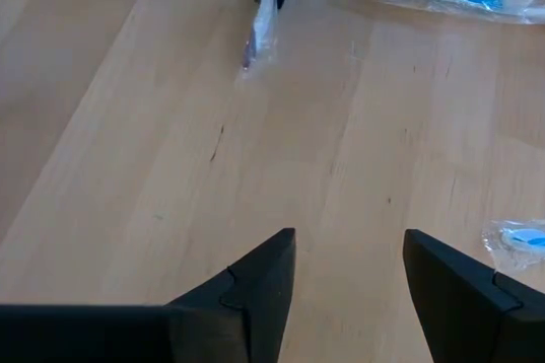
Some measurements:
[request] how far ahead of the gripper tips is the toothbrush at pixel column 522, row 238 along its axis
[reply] 8 centimetres
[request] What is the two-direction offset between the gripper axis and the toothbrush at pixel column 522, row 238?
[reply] 11 centimetres right, 4 centimetres down
